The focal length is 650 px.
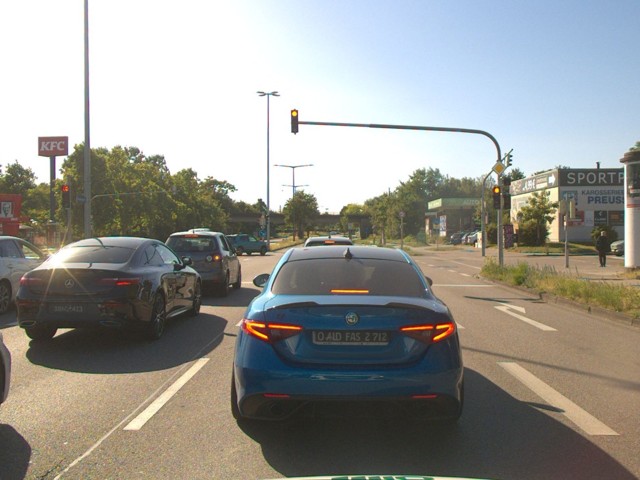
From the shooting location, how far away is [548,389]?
21.7ft

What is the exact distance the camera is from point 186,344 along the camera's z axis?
9.23 m

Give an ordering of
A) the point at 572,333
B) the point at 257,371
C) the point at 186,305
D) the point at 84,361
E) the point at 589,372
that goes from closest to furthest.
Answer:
the point at 257,371 → the point at 589,372 → the point at 84,361 → the point at 572,333 → the point at 186,305

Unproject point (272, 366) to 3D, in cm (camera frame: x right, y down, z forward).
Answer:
(-33, 84, 456)

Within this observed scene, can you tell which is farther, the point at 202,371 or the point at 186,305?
the point at 186,305

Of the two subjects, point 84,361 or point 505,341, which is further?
point 505,341

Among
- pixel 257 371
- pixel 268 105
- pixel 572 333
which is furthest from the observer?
pixel 268 105

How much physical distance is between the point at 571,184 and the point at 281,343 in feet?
180

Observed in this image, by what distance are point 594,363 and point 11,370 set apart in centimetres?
647

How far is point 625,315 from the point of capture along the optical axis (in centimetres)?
1215

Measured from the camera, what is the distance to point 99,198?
71.8 metres

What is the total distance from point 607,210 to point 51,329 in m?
54.1

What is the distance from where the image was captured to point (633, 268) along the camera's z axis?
66.8 feet

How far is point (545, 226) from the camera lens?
5400 cm

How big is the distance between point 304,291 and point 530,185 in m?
61.3

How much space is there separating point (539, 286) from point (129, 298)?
12812mm

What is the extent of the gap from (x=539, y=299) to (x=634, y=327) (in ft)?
17.3

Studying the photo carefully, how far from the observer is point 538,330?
10851 millimetres

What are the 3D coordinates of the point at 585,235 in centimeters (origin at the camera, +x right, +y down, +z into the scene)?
(2282, -40, 5465)

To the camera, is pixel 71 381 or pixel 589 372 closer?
pixel 71 381

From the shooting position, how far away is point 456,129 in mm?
24598

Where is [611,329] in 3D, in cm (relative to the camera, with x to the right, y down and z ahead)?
(511, 149, 1115)

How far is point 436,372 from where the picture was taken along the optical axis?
4.50 m
